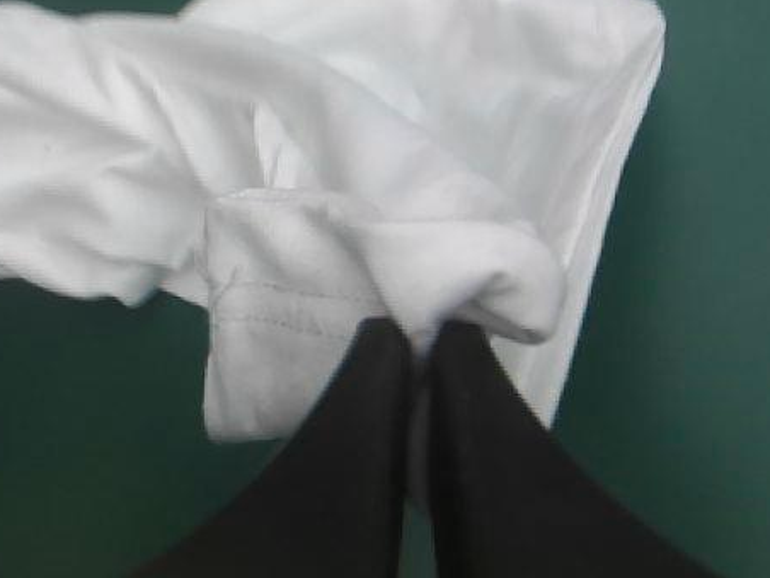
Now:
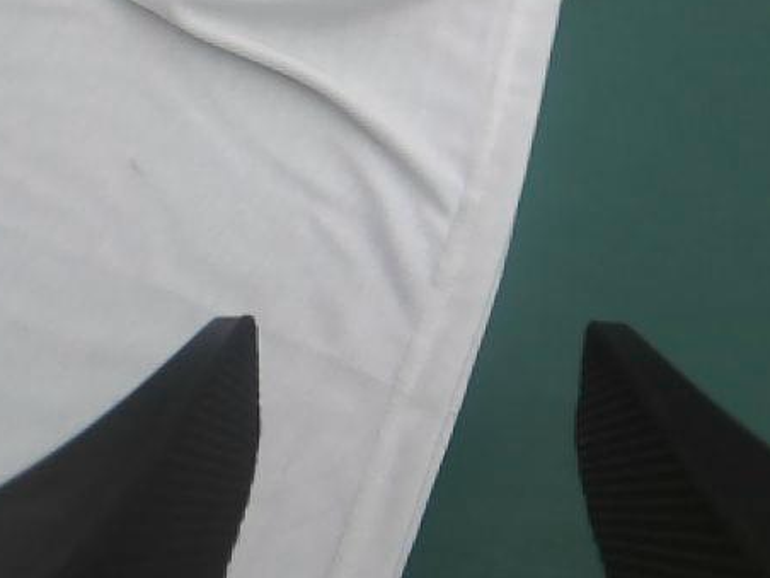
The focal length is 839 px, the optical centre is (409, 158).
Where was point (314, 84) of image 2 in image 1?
out of view
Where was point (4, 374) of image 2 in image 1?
out of view
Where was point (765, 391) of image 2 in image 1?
out of view
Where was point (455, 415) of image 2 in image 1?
out of view
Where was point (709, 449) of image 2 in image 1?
on the gripper
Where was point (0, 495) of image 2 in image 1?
on the gripper
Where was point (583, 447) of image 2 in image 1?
on the gripper
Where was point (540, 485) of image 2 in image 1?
out of view
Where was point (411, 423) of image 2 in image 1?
out of view
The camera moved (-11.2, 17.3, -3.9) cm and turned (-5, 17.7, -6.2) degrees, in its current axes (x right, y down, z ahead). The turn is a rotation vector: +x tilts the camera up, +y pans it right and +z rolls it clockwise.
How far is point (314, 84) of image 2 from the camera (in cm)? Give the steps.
Same point in image 1: out of view, so can't triangulate
Depth by eye ≈ 33.2 cm
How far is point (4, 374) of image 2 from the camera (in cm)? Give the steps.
Same point in image 1: out of view, so can't triangulate
Depth by eye ≈ 30.2 cm
